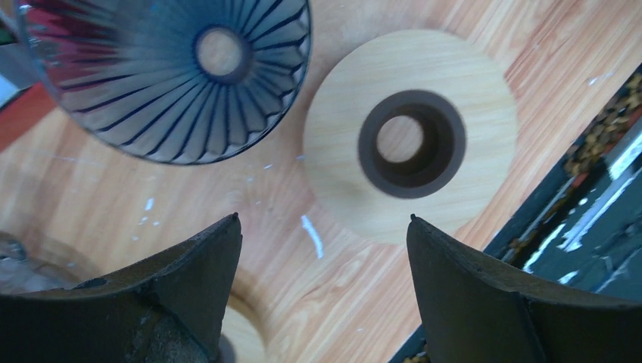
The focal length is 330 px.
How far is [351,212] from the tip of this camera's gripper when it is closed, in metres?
0.044

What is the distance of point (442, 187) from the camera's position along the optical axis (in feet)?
0.625

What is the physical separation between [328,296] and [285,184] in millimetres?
90

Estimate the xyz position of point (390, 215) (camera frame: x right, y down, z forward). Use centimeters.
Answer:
(3.7, 1.8, 19.3)

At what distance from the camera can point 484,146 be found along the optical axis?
0.610 ft

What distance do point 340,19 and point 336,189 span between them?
3.77 inches

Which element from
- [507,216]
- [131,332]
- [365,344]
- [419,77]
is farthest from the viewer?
[365,344]

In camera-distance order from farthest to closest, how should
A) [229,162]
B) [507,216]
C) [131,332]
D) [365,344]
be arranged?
[365,344]
[507,216]
[229,162]
[131,332]

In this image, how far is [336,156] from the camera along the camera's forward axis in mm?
181

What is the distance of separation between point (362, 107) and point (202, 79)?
9.1cm

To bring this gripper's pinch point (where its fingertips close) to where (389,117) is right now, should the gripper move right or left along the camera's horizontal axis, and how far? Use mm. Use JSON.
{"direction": "right", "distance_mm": 38}

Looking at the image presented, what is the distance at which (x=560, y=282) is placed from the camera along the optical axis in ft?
0.810

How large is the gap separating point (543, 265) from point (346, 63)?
209mm

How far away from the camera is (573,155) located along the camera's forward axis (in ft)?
0.760

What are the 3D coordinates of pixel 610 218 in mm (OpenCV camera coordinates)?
(204, 25, 233)

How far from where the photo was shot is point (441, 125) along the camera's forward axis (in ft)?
0.609

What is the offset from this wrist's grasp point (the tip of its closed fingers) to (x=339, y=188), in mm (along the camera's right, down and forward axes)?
(9, -15, 36)

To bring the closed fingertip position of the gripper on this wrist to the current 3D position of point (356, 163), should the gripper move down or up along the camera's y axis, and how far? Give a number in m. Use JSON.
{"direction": "up", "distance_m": 0.029}

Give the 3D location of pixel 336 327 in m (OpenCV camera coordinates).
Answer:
(0.007, 0.108, 0.245)

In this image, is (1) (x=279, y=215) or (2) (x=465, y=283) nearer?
(2) (x=465, y=283)

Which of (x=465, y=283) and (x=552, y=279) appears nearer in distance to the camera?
(x=465, y=283)

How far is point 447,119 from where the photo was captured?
17.9 cm

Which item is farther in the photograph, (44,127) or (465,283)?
(44,127)

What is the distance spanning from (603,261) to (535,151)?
109 millimetres

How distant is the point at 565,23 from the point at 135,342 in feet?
0.835

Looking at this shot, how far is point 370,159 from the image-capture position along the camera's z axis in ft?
0.598

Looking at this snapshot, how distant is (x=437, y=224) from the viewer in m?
0.198
